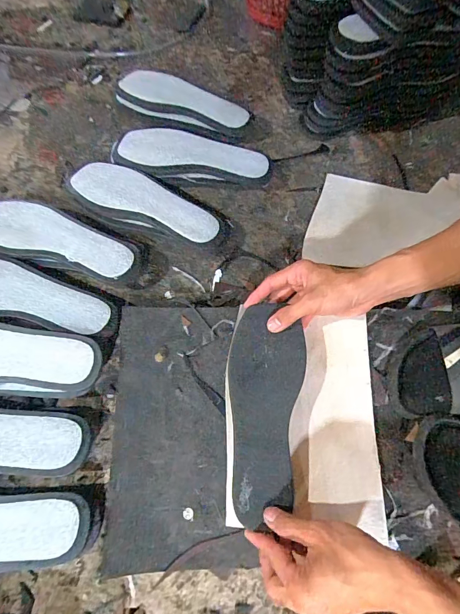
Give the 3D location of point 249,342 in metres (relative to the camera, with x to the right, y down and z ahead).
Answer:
(0.024, 0.044, 0.426)

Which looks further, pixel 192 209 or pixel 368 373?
pixel 192 209

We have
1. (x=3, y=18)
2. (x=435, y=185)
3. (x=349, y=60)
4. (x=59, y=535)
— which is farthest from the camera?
(x=3, y=18)

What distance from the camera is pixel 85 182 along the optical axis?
50.5cm

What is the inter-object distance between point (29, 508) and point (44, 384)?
0.418 feet

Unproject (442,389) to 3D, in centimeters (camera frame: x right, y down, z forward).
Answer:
(25.4, 9.9, 41.2)

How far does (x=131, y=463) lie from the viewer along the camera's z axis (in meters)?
0.400

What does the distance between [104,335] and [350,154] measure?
0.499m

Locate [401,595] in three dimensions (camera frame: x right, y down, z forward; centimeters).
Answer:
(13.1, 22.1, 26.4)

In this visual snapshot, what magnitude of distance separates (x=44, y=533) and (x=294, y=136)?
65.7 centimetres

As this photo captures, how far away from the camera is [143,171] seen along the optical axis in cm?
53.0

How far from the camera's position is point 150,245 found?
0.512 metres

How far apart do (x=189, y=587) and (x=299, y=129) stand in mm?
675

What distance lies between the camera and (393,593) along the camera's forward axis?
0.267 metres

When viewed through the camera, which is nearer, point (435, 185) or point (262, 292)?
point (262, 292)

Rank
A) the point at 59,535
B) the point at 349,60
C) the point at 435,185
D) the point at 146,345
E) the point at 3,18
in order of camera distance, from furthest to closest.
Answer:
1. the point at 3,18
2. the point at 435,185
3. the point at 349,60
4. the point at 146,345
5. the point at 59,535

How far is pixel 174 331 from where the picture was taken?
444 millimetres

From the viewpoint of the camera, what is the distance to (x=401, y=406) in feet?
1.390

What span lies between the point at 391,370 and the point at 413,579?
22.7 centimetres

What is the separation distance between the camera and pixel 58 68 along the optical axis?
637 mm

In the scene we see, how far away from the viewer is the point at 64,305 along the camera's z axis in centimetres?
44.0

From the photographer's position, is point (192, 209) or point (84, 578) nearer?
point (84, 578)

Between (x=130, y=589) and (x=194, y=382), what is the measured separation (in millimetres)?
225
